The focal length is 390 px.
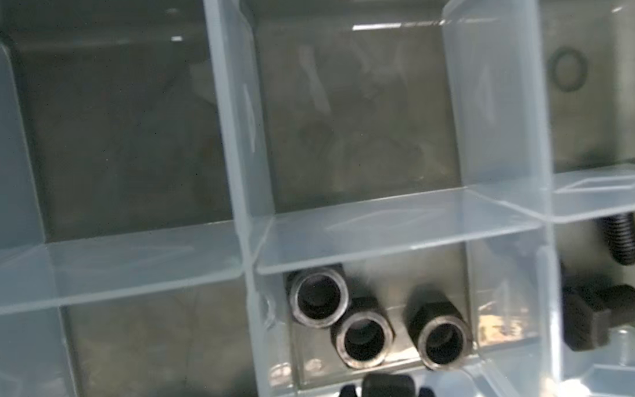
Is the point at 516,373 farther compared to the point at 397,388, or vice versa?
the point at 516,373

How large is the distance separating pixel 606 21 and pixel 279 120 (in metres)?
0.132

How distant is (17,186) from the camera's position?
0.134m

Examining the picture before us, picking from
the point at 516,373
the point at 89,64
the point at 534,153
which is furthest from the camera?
the point at 89,64

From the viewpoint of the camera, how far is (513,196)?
10.1 cm

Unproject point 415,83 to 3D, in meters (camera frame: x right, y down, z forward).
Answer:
(0.036, -0.039, 0.138)

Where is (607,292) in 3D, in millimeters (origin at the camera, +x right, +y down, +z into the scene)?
(116, 35, 141)

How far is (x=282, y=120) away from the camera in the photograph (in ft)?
0.460

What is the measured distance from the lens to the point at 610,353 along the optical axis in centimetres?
13.5

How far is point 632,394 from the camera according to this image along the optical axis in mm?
114

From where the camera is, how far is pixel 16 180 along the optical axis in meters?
0.134

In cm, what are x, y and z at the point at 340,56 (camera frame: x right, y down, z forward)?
(0.9, -4.7, 13.7)

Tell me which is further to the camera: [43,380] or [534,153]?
[43,380]

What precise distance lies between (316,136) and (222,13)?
0.062 meters

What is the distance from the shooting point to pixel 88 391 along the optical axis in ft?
0.505

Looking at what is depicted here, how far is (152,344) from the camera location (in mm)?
152

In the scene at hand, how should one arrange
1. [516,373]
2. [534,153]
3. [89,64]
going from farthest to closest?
[89,64]
[516,373]
[534,153]

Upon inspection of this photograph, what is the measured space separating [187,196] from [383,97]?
0.076 meters

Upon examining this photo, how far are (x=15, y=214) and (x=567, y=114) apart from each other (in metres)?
0.190

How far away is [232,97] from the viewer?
85mm

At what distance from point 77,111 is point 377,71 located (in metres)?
0.099

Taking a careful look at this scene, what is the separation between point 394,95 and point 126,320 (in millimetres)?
119

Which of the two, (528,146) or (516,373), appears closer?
(528,146)
